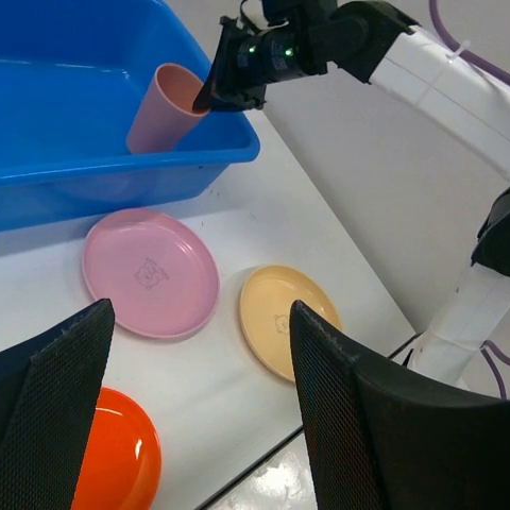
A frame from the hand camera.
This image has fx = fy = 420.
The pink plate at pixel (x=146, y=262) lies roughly 45 centimetres from the fingertips.
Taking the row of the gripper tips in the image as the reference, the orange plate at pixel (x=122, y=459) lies below it.
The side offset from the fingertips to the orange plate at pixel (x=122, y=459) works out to 9 centimetres left.
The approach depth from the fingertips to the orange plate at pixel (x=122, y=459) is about 3 centimetres.
